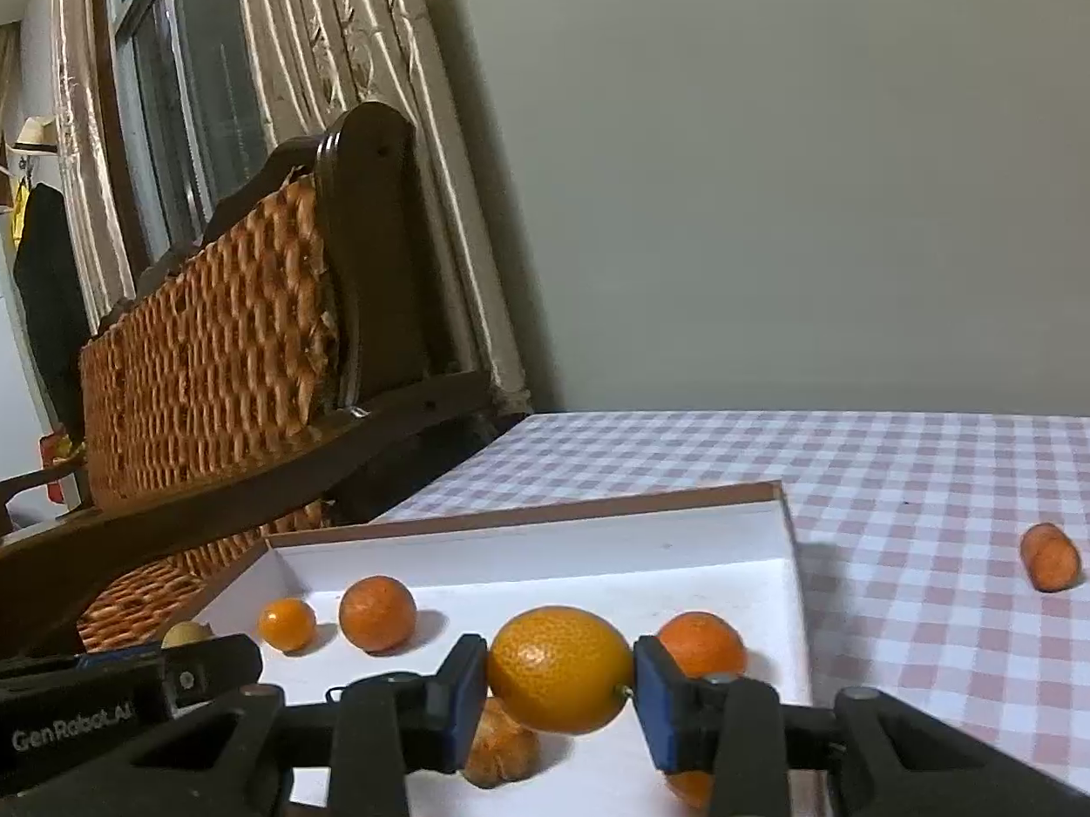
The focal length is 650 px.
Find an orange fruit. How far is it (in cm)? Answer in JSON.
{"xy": [558, 665], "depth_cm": 12.9}
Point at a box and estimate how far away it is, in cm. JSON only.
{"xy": [646, 559], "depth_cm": 34.4}
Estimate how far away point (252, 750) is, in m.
0.072
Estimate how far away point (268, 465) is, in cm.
51.0
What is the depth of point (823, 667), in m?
0.247
